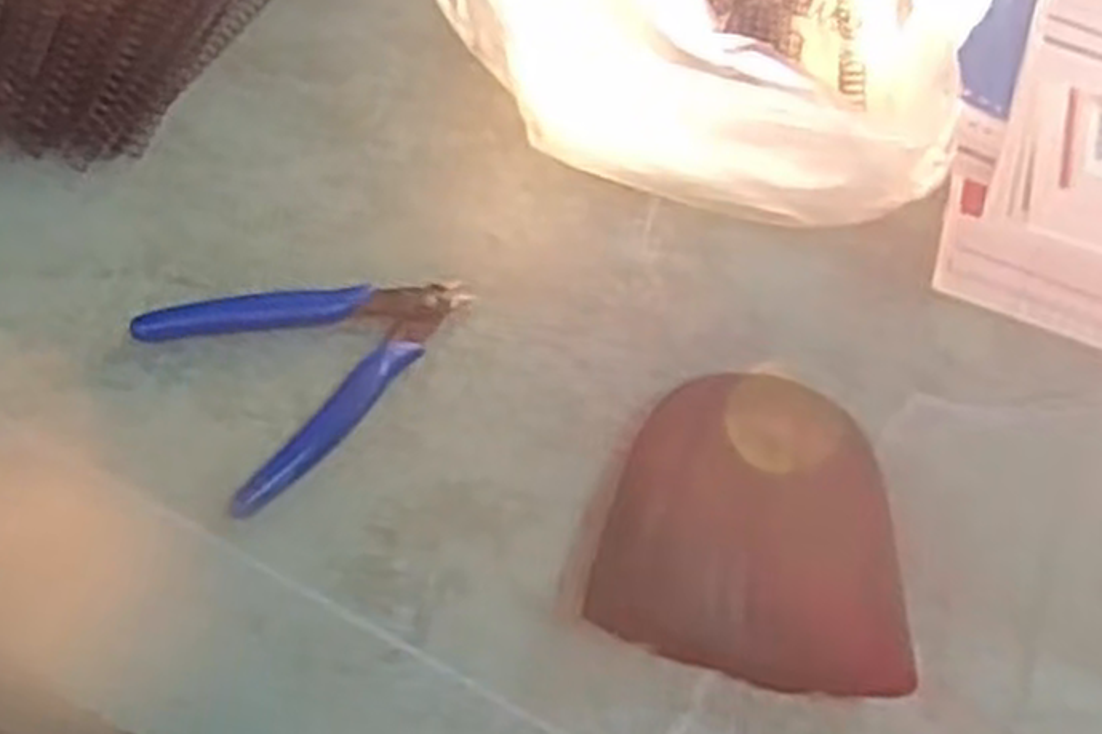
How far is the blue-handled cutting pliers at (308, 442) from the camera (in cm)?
45.6
